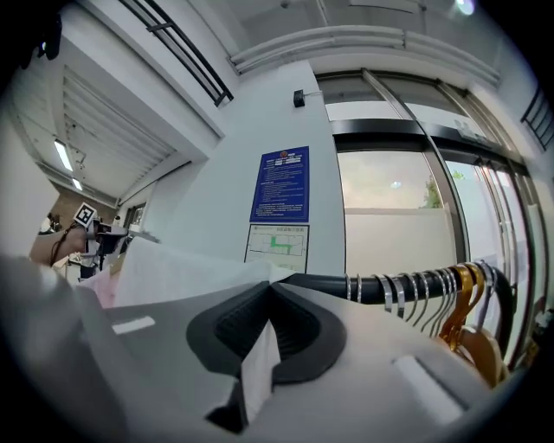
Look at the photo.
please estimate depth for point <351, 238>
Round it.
74 cm

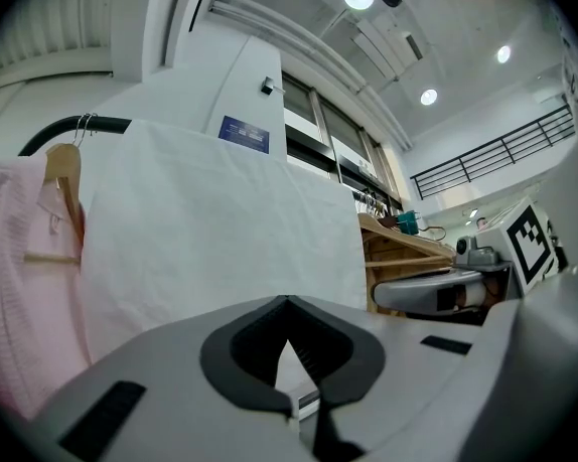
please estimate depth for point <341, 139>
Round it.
250 cm

